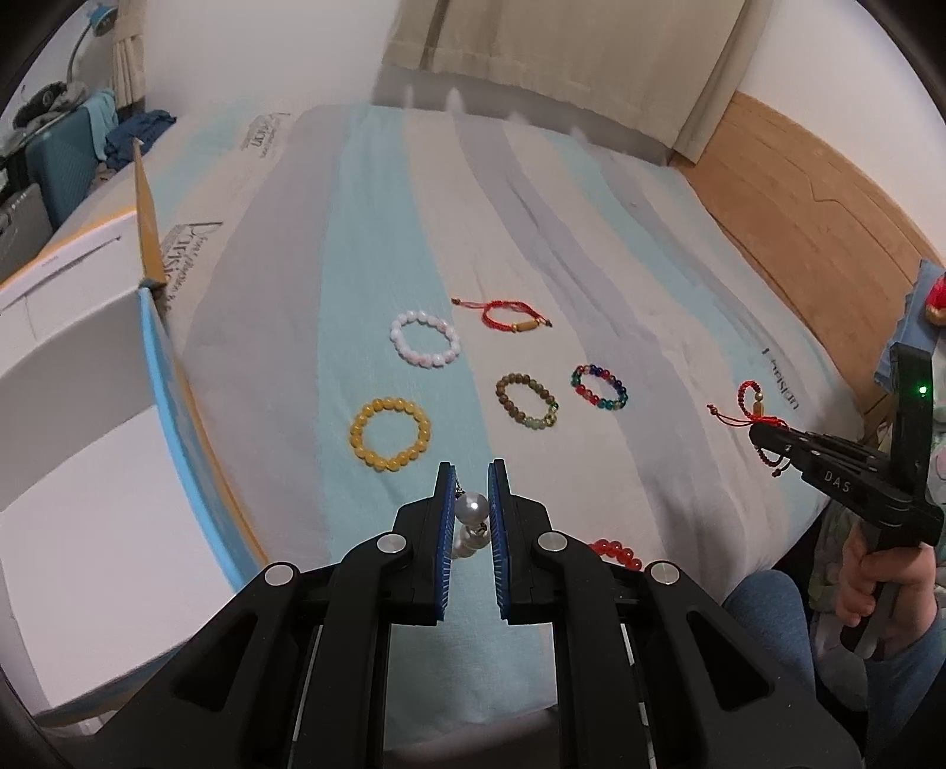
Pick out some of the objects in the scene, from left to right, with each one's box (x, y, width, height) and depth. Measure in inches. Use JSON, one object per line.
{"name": "yellow bead bracelet", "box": [349, 397, 82, 75], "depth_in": 10.7}
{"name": "multicolored bead bracelet", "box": [496, 373, 63, 56], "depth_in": 13.2}
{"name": "red string bracelet", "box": [589, 539, 54, 32], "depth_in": 10.8}

